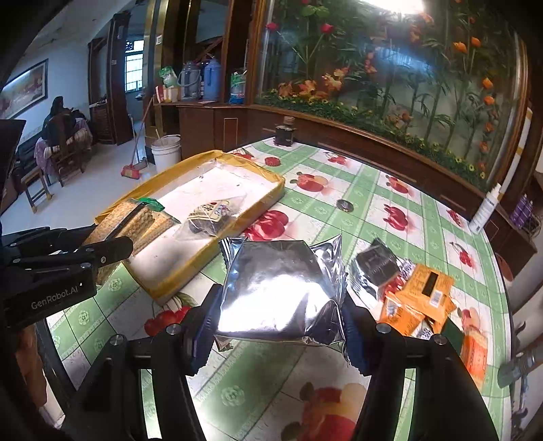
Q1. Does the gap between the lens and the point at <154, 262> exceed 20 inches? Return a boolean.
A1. false

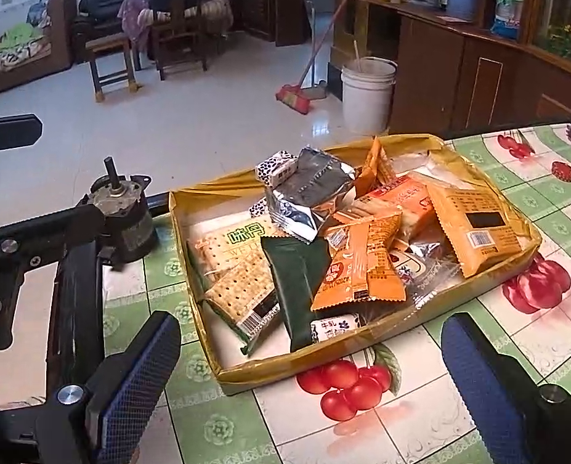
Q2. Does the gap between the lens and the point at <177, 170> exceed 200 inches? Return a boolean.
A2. false

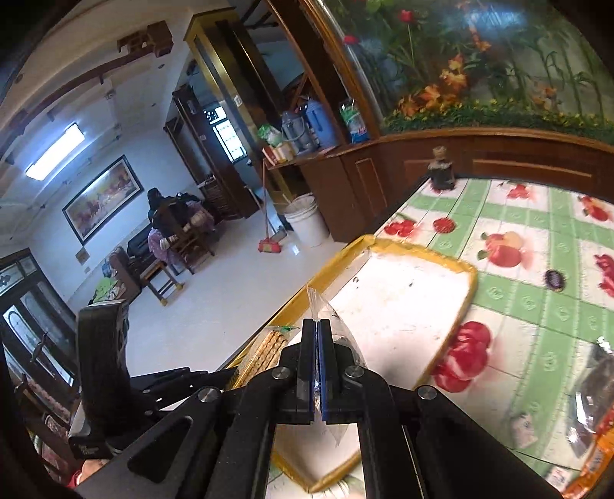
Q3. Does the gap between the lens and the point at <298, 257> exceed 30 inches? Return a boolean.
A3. true

